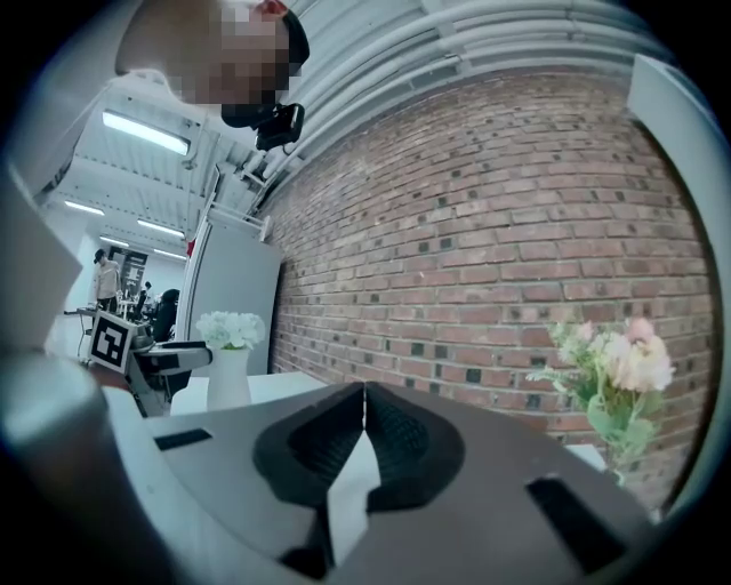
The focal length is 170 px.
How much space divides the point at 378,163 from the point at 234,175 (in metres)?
1.956

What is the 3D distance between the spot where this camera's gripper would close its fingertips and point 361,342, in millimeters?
585

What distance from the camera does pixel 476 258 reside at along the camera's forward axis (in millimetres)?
470

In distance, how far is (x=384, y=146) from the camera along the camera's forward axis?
2.696ft

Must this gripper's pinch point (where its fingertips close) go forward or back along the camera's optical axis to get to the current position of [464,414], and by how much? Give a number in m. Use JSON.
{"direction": "back", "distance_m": 0.039}

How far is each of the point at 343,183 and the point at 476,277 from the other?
3.110ft

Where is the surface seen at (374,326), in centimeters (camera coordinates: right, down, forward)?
(2.8, 13.0, 65.1)

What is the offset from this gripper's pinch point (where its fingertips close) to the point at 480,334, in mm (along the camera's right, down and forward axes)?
(328, 65, 323)

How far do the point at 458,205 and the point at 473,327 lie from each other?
0.418 metres

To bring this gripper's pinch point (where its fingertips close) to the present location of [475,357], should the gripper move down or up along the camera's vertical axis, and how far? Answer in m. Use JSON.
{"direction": "down", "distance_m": 0.130}

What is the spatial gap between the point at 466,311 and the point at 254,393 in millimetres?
790

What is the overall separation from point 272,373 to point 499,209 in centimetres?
153.1

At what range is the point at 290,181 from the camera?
5.380 feet

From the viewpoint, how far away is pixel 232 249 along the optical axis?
0.844 m

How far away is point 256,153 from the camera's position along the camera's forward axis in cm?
139.2

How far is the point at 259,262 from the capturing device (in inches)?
39.04

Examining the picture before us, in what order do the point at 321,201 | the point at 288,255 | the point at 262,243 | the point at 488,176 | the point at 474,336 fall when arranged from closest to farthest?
the point at 474,336 → the point at 488,176 → the point at 262,243 → the point at 321,201 → the point at 288,255

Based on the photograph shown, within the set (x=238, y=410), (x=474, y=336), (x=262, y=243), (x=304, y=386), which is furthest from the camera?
(x=262, y=243)

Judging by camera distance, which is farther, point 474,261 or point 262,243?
point 262,243

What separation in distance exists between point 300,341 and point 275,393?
0.372 meters

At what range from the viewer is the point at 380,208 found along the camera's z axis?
2.441 ft

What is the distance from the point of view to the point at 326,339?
2.624ft

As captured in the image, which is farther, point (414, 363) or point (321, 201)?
point (321, 201)

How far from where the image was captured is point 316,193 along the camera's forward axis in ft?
3.795

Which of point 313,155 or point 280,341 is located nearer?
point 280,341

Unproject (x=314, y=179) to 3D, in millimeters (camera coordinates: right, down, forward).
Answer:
(-428, -926, 1243)

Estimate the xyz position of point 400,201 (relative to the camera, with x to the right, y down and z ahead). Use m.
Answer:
(0.145, -0.390, 0.685)
